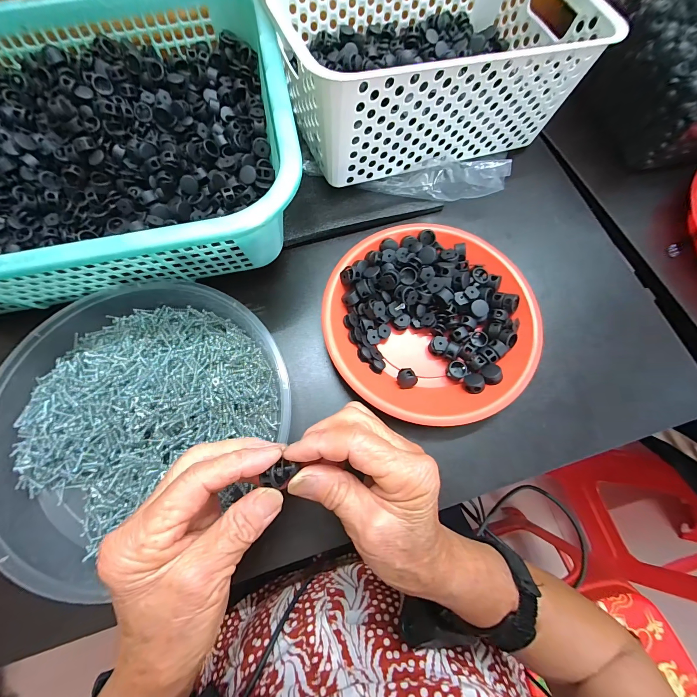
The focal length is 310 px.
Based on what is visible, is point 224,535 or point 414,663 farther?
point 414,663

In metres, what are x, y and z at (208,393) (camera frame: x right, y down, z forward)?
(-0.118, 0.038, 0.256)

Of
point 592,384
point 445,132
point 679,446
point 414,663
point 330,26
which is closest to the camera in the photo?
point 414,663

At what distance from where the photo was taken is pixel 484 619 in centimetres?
20.2

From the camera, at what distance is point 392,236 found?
0.311 metres

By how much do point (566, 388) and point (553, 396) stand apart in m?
0.014

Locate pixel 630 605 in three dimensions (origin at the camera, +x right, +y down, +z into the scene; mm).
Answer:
(457, 416, 495)

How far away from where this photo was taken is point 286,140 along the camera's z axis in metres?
0.228

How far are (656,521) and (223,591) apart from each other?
1.332 meters

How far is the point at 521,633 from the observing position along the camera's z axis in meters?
0.207

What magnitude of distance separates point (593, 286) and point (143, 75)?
50.5cm

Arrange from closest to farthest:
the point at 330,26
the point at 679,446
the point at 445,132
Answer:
the point at 445,132 → the point at 330,26 → the point at 679,446

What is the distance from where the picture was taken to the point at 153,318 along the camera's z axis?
0.282 metres

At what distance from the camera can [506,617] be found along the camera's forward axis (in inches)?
8.05

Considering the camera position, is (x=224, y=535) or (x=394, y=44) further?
(x=394, y=44)

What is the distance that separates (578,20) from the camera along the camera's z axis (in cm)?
30.4

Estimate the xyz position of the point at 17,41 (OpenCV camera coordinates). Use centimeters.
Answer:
(-32.1, -29.8, 29.6)

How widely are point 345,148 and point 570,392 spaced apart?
1.017 ft

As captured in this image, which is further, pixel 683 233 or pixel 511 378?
pixel 683 233

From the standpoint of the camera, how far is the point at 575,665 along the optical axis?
0.214 m

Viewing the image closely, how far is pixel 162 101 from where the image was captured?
313mm

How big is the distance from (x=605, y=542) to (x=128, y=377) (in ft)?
3.473

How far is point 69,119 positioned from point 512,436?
1.680 ft
